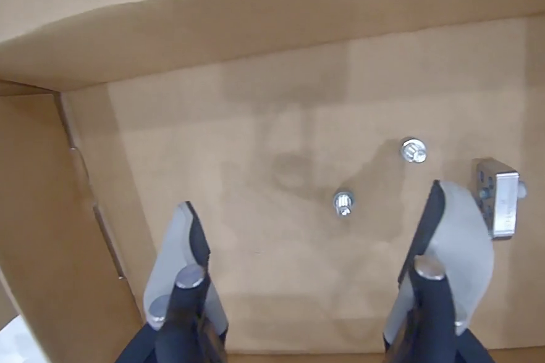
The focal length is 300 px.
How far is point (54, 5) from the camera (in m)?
0.094
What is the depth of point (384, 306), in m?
0.190
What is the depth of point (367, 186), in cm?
16.7
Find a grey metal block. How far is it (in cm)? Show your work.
Pixel: (497, 199)
Edges: (497, 160), (502, 239)
Apparent size = sqrt((502 - 497)**2 + (239 - 160)**2) = 79 px
True size ~ 3.9 cm
Distance from the camera = focal length * true size / apparent size = 300 * 3.9 / 79 = 14.8 cm
